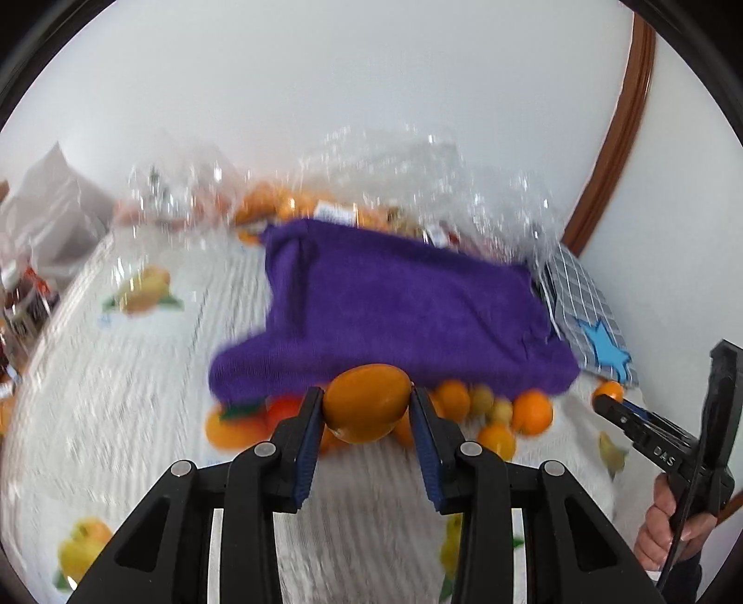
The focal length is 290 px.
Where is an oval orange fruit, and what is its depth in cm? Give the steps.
Position in the image: (367, 402)
Edges: (324, 410), (409, 397)
Size in the image = sqrt((409 - 324)^2 + (410 - 397)^2) = 86 px
True size: about 3.4 cm
Depth = focal length * true size / size in the image = 290 * 3.4 / 86 = 11.5 cm
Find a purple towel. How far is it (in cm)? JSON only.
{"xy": [395, 307], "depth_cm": 29.6}
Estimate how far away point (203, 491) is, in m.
0.062
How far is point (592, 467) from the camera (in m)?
0.208
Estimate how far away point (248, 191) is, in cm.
32.6
